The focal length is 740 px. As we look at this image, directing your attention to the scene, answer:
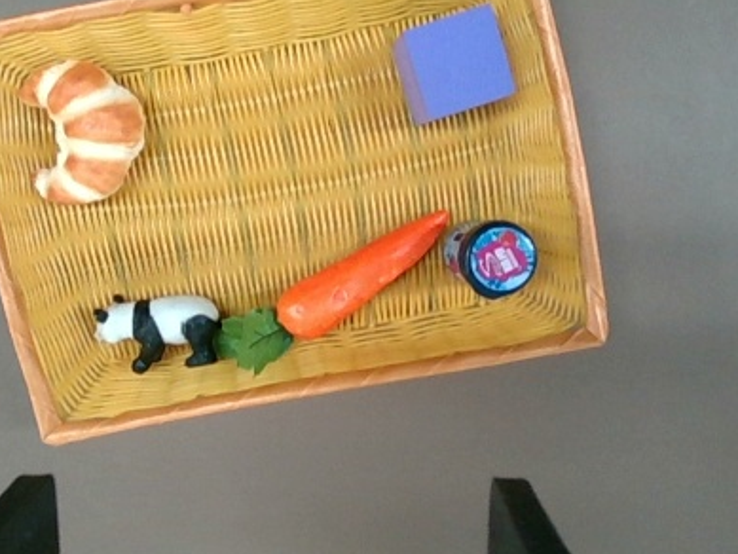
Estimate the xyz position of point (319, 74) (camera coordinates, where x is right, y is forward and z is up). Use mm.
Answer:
(-37, 531, 148)

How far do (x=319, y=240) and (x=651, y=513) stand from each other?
0.339 metres

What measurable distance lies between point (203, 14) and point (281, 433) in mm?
312

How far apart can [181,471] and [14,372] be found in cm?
14.7

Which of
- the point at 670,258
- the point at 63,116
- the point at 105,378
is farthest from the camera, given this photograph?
the point at 670,258

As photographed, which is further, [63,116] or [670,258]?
[670,258]

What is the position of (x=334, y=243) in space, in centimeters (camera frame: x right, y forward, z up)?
(-2.6, 54.8, 2.5)

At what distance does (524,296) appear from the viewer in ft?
1.825

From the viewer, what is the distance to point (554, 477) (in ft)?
1.935

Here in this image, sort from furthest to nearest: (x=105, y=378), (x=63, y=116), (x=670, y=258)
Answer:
(x=670, y=258) > (x=105, y=378) > (x=63, y=116)

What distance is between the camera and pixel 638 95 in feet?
1.833

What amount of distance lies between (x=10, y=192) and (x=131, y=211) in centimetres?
8.4

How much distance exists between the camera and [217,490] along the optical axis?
565 millimetres

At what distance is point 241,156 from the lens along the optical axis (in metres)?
0.535

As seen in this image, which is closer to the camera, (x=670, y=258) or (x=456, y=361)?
(x=456, y=361)

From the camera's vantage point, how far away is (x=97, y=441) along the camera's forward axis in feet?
1.809

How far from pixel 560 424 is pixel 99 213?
0.386m

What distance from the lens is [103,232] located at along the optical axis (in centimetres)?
53.2

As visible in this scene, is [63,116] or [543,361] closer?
[63,116]

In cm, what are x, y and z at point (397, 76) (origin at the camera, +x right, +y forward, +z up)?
(2.0, 53.5, 14.7)

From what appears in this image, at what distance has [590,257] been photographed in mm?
509

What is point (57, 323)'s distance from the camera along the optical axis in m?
0.515

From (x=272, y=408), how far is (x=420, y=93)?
0.258 m
